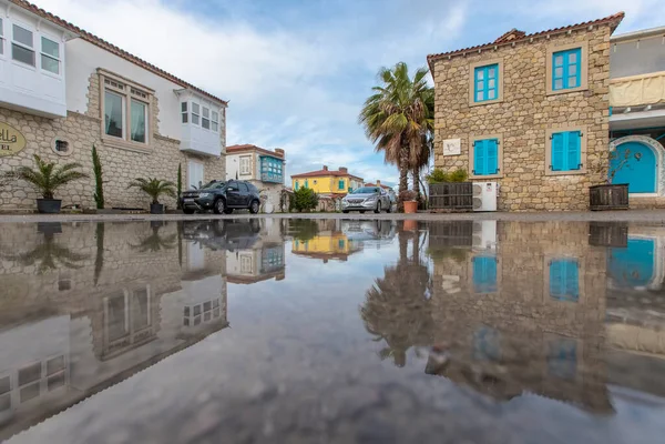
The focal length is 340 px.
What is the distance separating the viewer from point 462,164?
12.8 m

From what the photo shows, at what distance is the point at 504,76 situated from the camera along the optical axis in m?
12.1

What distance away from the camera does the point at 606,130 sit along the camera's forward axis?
11.0 m

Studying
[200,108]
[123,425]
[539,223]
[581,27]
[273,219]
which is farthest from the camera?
[200,108]

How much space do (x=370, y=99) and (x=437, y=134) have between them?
4.95 meters

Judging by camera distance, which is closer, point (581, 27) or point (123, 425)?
point (123, 425)

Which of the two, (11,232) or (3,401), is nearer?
(3,401)

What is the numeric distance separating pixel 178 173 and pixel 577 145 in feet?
52.7

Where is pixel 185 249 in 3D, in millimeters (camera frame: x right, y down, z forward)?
(-1026, 190, 2344)

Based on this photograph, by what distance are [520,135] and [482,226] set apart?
30.9 feet

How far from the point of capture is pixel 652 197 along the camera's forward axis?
1126cm

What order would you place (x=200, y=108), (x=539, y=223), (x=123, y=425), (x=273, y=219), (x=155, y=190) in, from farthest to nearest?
(x=200, y=108), (x=155, y=190), (x=273, y=219), (x=539, y=223), (x=123, y=425)

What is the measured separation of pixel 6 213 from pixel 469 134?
14995 mm

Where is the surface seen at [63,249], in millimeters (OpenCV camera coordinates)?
(-1881, 190, 2348)

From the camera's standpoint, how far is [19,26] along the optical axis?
32.5 ft

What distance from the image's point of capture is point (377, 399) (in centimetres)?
52

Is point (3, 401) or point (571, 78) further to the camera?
point (571, 78)

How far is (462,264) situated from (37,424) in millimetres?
1584

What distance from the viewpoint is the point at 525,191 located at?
11836mm

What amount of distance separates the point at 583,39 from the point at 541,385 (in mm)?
14564

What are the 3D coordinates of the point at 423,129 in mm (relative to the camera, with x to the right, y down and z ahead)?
(4283, -4335, 15711)

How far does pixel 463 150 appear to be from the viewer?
12.8 metres

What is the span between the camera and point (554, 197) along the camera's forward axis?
11508 mm
